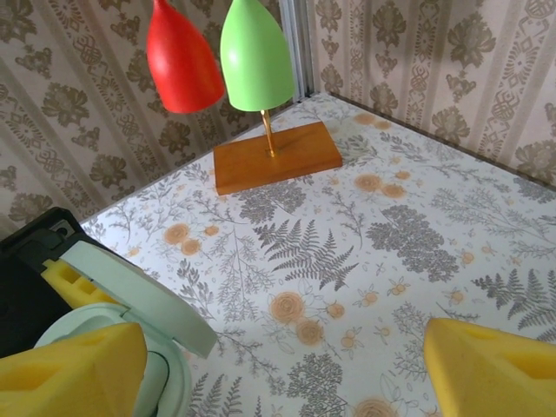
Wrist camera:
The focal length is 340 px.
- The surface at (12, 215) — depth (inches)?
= 22.6
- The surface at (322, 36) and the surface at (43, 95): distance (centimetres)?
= 51.8
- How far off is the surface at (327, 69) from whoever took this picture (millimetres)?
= 735
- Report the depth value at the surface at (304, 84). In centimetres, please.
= 77.0
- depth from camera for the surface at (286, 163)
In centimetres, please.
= 57.2
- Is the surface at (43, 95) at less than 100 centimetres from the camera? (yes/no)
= Yes.
